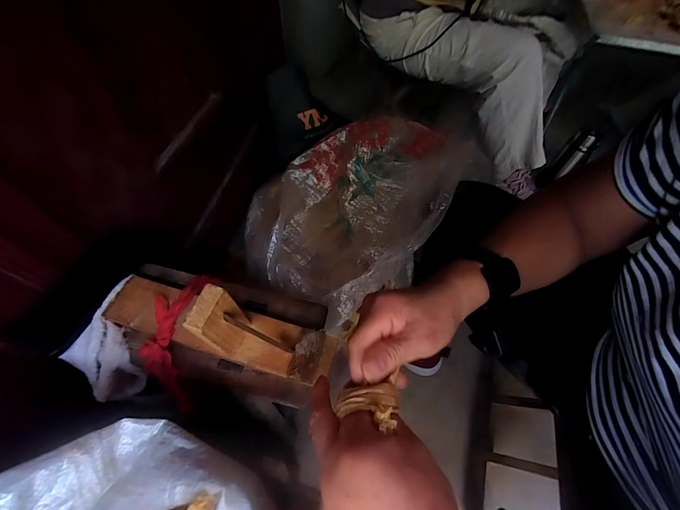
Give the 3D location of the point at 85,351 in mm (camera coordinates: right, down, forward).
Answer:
(-301, 114, 357)

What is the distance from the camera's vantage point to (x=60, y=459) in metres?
0.21

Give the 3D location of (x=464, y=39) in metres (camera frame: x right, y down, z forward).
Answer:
(0.299, -0.515, 0.725)

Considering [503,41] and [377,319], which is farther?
[503,41]

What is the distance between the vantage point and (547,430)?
0.57 metres

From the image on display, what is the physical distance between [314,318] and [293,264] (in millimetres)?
127

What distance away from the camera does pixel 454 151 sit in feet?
1.47

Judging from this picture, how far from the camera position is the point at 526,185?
98.2 cm

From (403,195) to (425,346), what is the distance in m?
0.28

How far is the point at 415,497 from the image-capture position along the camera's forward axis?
162 millimetres

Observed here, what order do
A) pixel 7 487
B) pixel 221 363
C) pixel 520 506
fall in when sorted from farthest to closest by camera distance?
pixel 520 506
pixel 221 363
pixel 7 487

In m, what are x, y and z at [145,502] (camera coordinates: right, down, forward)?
(-0.133, 0.169, 0.207)

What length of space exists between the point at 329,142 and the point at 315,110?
0.45 m

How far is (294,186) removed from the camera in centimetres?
50.5

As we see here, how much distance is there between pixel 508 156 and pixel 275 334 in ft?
2.74

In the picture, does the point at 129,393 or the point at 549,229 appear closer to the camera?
the point at 549,229

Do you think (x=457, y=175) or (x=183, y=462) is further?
(x=457, y=175)

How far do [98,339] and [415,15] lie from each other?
38.30 inches

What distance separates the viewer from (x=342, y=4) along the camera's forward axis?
0.93m

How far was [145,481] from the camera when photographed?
0.705ft

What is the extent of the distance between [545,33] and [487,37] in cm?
24.2

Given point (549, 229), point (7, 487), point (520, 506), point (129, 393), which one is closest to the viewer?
point (7, 487)

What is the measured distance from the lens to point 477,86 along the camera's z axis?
2.499 ft
